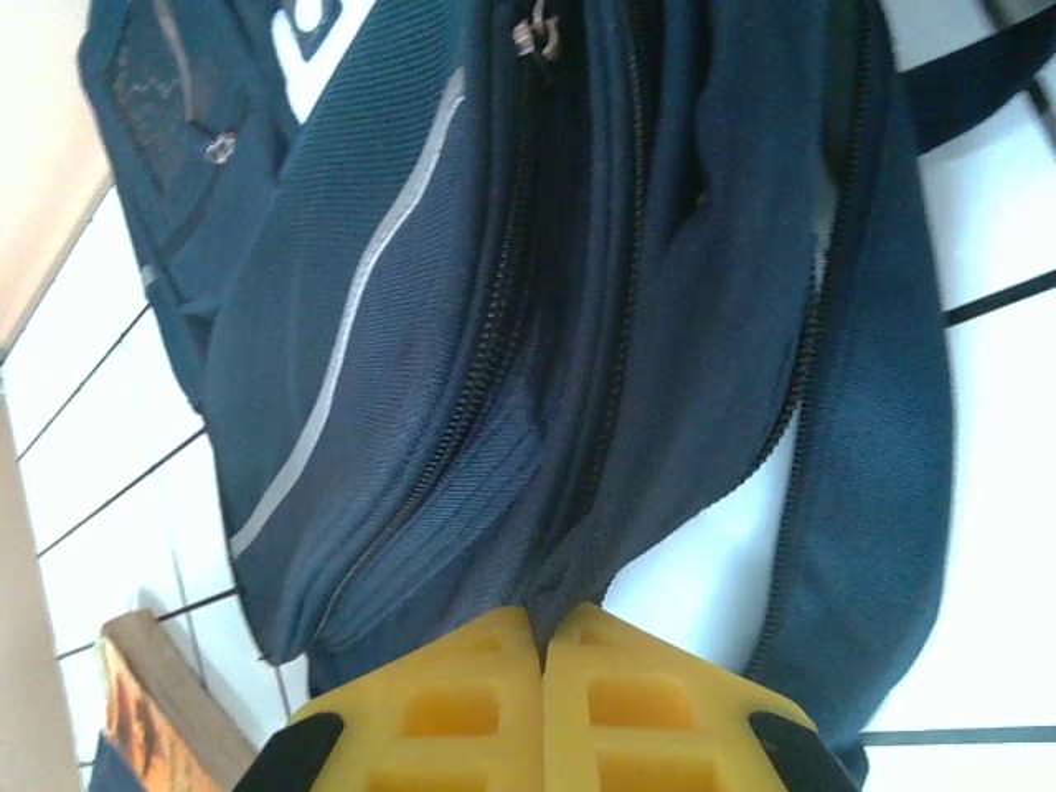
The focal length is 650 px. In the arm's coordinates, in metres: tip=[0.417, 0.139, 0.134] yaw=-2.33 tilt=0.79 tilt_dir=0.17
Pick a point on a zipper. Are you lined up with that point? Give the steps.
Zipper: at (845, 210)
Spot straight below the gripper: (785, 519)
Offset right in the picture ≈ 0.018 m
Offset up in the picture ≈ 0.077 m
Picture right, in the arm's axes = (cos(yaw), sin(yaw)) = (cos(-2.33), sin(-2.33)) = (-0.688, -0.725)
Picture up, in the arm's axes = (-sin(yaw), cos(yaw)) = (0.725, -0.688)
Move = offset right × picture right + offset up × picture up = 0.018 × (-0.688, -0.725) + 0.077 × (0.725, -0.688) = (0.043, -0.066) m
New position = tip + move = (0.417, 0.139) + (0.043, -0.066) = (0.460, 0.073) m
Length of the move = √(0.043² + (-0.066)²) = 0.079 m
Lined up (within 0.02 m)? 0.079 ≥ 0.02, so no
